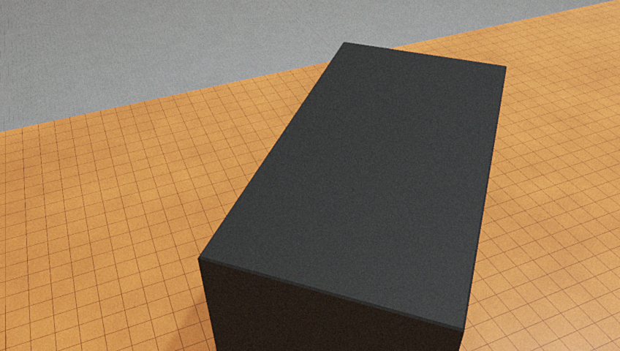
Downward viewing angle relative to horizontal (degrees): 40°
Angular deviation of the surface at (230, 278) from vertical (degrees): 0°
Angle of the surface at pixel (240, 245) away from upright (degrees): 90°
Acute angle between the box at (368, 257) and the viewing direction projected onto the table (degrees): 20°
